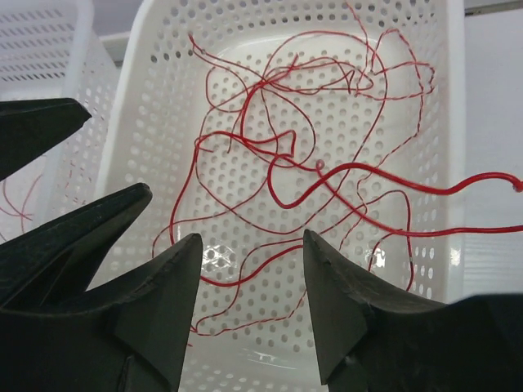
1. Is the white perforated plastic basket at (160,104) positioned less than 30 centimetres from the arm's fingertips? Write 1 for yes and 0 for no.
1
